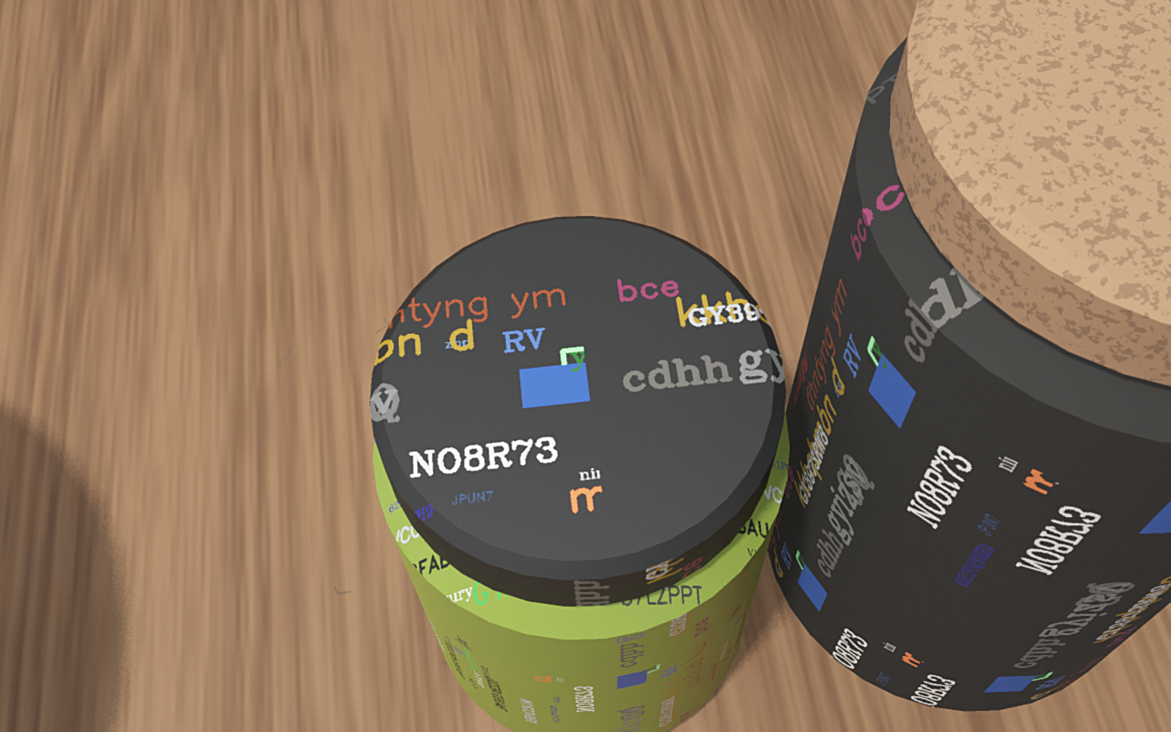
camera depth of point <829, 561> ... 9 inches
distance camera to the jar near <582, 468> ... 7 inches
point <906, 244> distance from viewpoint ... 6 inches
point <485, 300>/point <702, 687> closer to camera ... point <485, 300>
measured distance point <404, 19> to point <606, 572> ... 9 inches
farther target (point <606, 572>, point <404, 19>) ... point <404, 19>
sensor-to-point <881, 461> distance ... 7 inches
